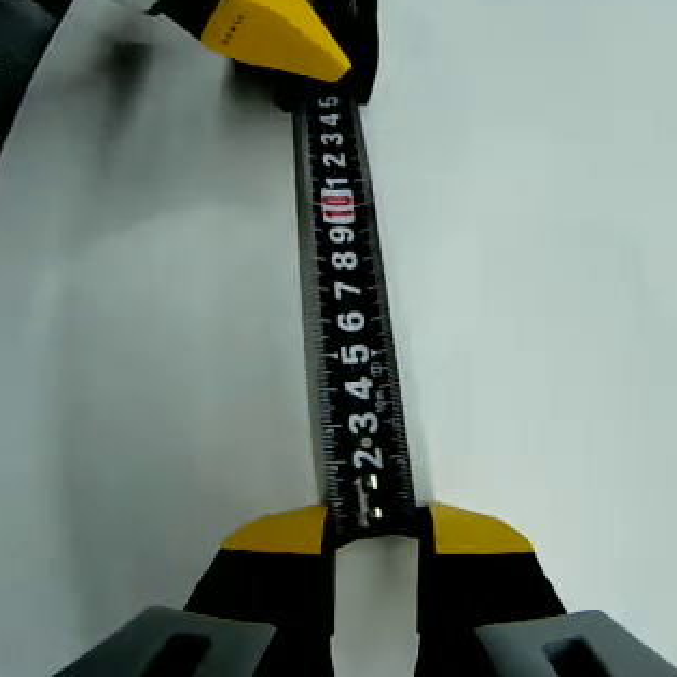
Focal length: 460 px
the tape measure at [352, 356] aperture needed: 2.3 centimeters.
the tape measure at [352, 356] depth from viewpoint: 12.1 centimeters.
